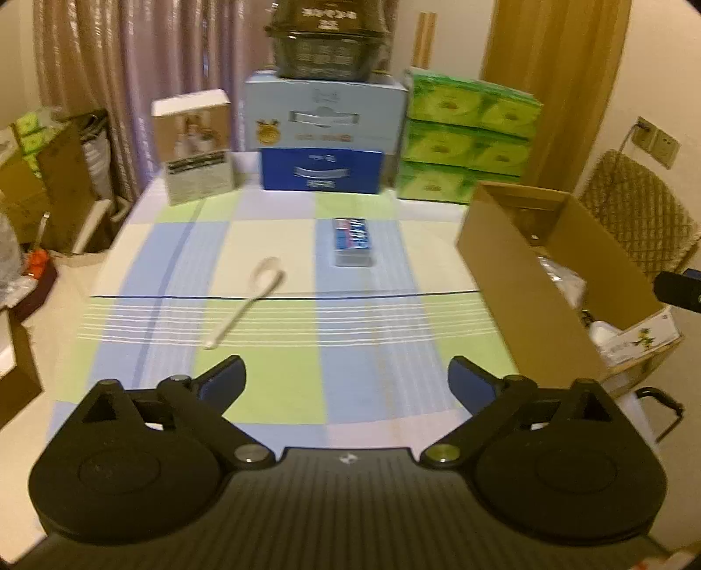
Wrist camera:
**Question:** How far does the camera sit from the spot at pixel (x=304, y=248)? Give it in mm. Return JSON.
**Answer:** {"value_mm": 490}

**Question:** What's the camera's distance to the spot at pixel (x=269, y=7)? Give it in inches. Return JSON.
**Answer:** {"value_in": 40}

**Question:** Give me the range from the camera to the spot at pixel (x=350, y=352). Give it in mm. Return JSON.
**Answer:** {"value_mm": 373}

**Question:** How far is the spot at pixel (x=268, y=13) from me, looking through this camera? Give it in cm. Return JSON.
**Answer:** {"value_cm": 104}

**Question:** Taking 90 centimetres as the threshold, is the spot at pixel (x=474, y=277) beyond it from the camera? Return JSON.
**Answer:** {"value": false}

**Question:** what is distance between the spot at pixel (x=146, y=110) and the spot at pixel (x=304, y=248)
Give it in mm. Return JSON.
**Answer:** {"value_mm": 1357}

